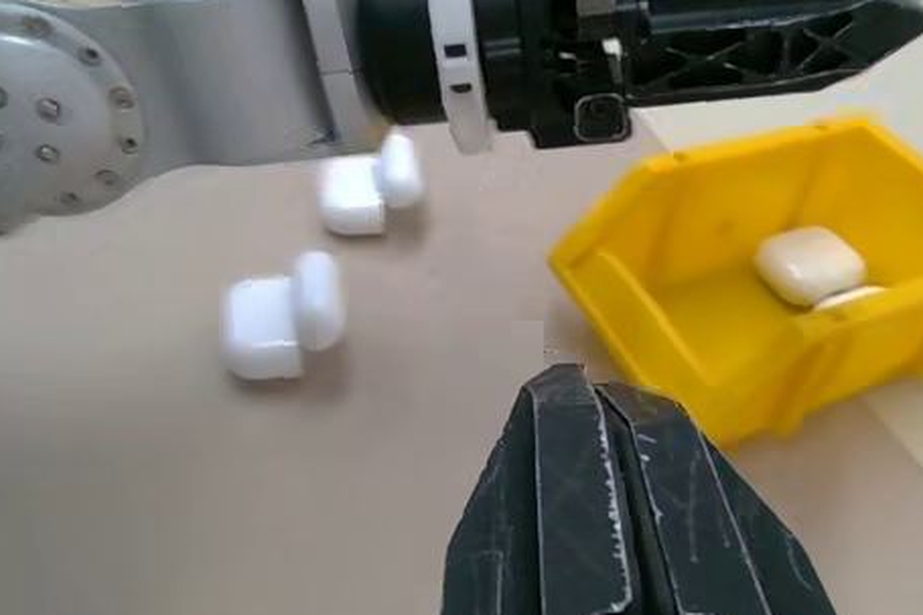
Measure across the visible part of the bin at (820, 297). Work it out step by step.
Real size ~ 14.1 cm
Edge pixels: (676, 153), (900, 377)
Size in pixels = sqrt((900 - 676)**2 + (377 - 153)**2) = 317 px
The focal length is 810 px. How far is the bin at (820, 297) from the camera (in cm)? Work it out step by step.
Distance from the camera = focal length * real size / size in pixels = 810 * 14.1 / 317 = 36.0 cm
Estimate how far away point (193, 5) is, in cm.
17.8
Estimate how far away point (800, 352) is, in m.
0.280
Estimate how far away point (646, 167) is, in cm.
34.0
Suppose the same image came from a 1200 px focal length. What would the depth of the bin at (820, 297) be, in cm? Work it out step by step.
Distance from the camera = focal length * real size / size in pixels = 1200 * 14.1 / 317 = 53.4 cm
